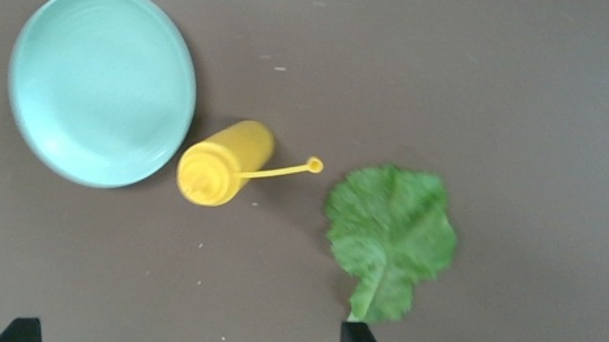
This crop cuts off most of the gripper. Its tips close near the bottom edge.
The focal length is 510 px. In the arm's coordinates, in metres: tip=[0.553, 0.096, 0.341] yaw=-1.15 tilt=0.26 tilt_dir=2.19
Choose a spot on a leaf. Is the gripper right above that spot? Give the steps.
Leaf: pixel (391, 234)
Spot straight below the gripper: (306, 152)
Error right in the image ~ 0.082 m
Error up in the image ~ -0.075 m
Image right, in the arm's axes = (cos(yaw), sin(yaw)) = (cos(-1.15), sin(-1.15)) = (0.408, -0.913)
Image up, in the arm's axes = (-sin(yaw), cos(yaw)) = (0.913, 0.408)
Move = error right * image right + error up * image up = 0.082 * (0.408, -0.913) + (-0.075) * (0.913, 0.408) = (-0.035, -0.105) m
Goal = tip + move = (0.553, 0.096) + (-0.035, -0.105) = (0.518, -0.009) m
Distance to move = sqrt((-0.035)**2 + (-0.105)**2) = 0.111 m
Lined up (within 0.02 m)? 0.111 >= 0.02, so no
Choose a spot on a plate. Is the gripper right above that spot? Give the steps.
Plate: pixel (101, 70)
Spot straight below the gripper: (306, 152)
Error right in the image ~ -0.210 m
Error up in the image ~ 0.080 m
Image right, in the arm's axes = (cos(yaw), sin(yaw)) = (cos(-1.15), sin(-1.15)) = (0.408, -0.913)
Image up, in the arm's axes = (-sin(yaw), cos(yaw)) = (0.913, 0.408)
Move = error right * image right + error up * image up = -0.210 * (0.408, -0.913) + 0.080 * (0.913, 0.408) = (-0.013, 0.224) m
Goal = tip + move = (0.553, 0.096) + (-0.013, 0.224) = (0.540, 0.320) m
Distance to move = sqrt((-0.013)**2 + 0.224**2) = 0.224 m
Lined up (within 0.02 m)? 0.224 >= 0.02, so no
